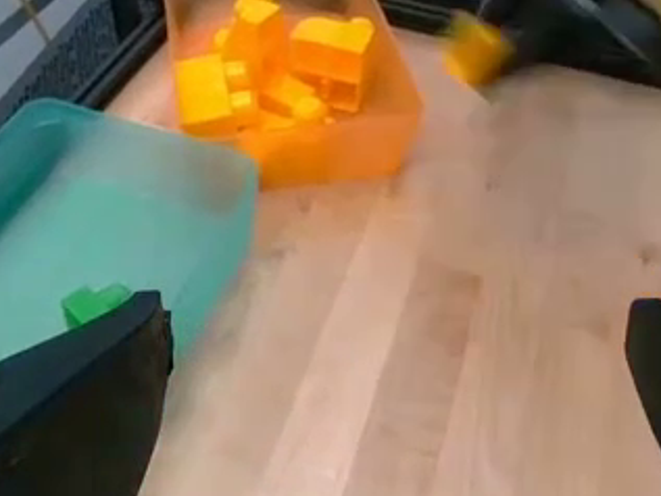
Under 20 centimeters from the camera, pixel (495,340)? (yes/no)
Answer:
No.
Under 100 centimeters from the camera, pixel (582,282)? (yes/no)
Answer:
Yes.
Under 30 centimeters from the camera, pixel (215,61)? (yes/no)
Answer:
No.
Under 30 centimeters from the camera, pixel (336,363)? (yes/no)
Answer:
No.
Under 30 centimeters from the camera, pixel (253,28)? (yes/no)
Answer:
No.
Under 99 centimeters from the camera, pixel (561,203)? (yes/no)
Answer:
Yes.
